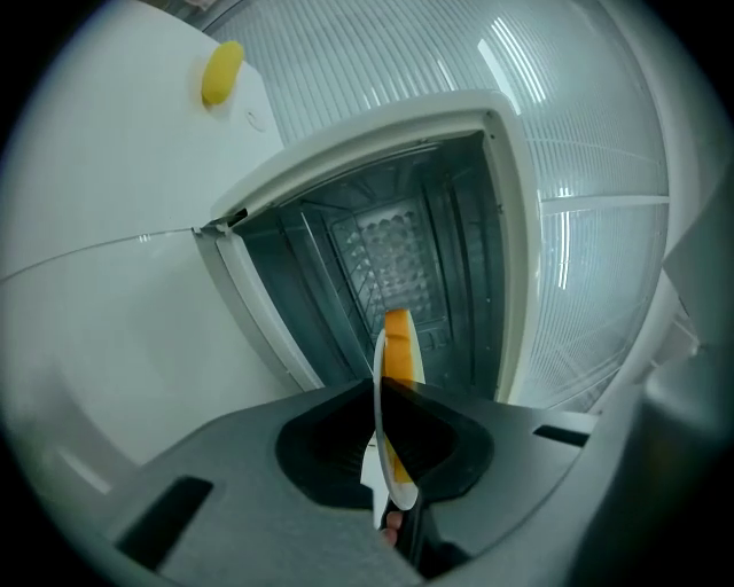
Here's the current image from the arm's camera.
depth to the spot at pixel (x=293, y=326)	0.193 m
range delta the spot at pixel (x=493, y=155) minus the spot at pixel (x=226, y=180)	-0.079 m
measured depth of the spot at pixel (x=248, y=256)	0.152 m
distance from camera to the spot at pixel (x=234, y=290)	0.154 m
